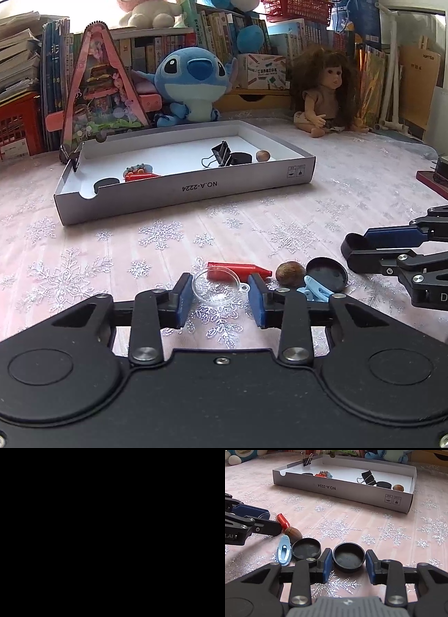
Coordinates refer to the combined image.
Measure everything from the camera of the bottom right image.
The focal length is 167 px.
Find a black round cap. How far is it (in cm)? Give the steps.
Location: (349, 557)
Edge pixels: (348, 542), (348, 573)
Size in the image = 573 - 542 = 31 px
Actual size ≈ 3.0 cm
Depth = focal length × actual size / size in the image = 167 × 3.0 / 31 = 16.2 cm
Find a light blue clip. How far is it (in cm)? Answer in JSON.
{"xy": [284, 550], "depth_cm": 16.9}
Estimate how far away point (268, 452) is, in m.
0.697
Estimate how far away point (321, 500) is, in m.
0.294
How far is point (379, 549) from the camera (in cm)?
19.3
